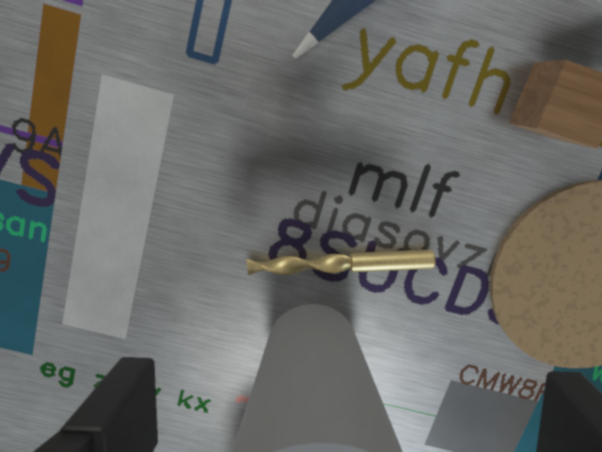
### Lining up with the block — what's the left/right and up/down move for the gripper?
9.1 cm right, 8.0 cm up

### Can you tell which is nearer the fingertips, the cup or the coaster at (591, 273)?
the cup

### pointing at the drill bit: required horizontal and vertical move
0.6 cm right, 0.7 cm up

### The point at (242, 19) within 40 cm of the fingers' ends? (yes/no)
yes

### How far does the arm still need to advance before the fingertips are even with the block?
about 8.8 cm

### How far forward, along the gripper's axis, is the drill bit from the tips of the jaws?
about 11.1 cm

